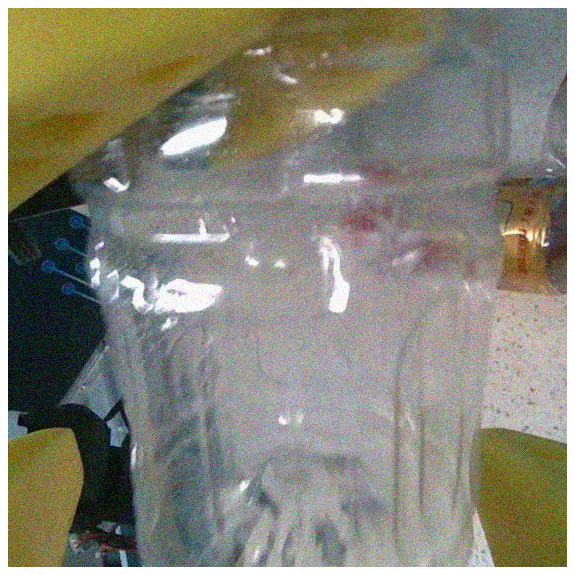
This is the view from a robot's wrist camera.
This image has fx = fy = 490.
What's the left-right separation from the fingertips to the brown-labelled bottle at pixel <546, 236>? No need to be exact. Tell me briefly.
Roughly 0.14 m right for the brown-labelled bottle at pixel <546, 236>.
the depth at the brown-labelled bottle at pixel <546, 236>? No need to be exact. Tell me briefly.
Depth: 0.24 m.
